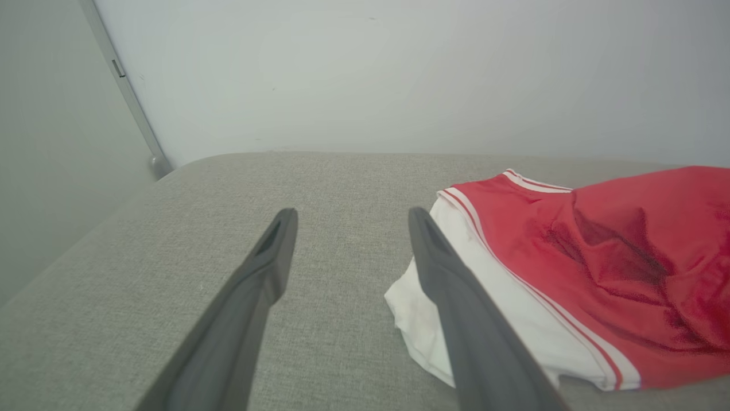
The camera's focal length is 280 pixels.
Question: Depth of the spot at pixel <282, 313> from the viewer? Reply in plain English.
Answer: The depth is 8 in.

Question: What's the camera's distance to the spot at pixel <450, 395>? Reply in plain English.
Answer: Somewhere near 6 in.

Question: Can you tell how far the spot at pixel <462, 124> is from the camera? Reply in plain English.
Answer: Roughly 22 in from the viewpoint.

Question: Of the spot at pixel <65, 227> and the spot at pixel <69, 281>, which lies nearer to the camera? Reply in plain English.
Answer: The spot at pixel <69, 281> is the nearer one.

Question: how much deeper in the frame is the spot at pixel <181, 105> than the spot at pixel <638, 150>
Reply in plain English.
Answer: Roughly 4 in farther from the camera.

Question: dist the spot at pixel <65, 227> to the spot at pixel <282, 313>? Reply in plain English.
Answer: 24 in or so.

